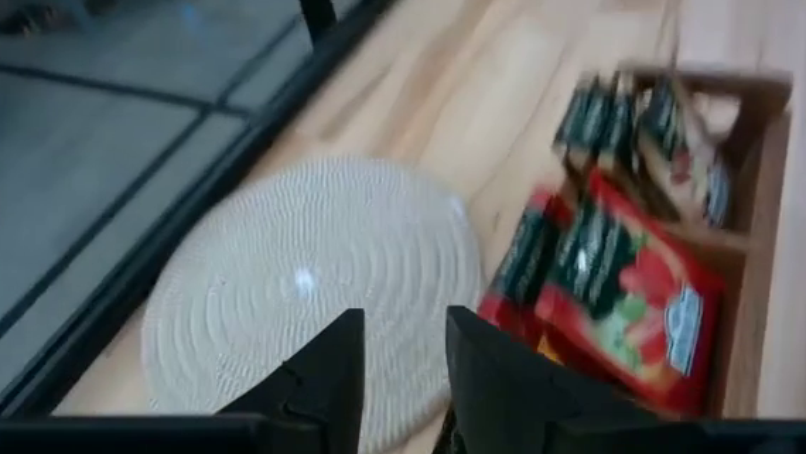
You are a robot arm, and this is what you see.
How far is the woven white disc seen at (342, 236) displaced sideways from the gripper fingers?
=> left 24 millimeters
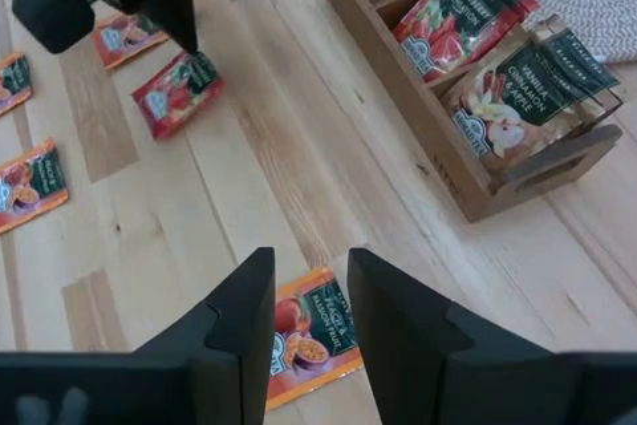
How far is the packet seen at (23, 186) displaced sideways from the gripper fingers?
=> left 224 millimeters
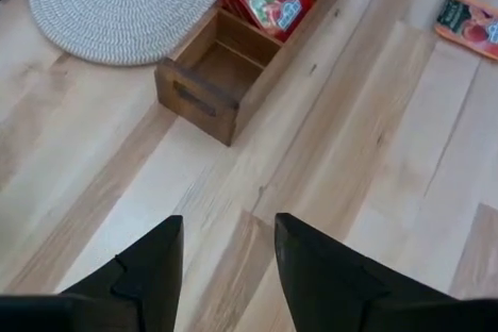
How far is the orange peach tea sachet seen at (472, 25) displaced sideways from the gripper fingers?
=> right 268 millimeters
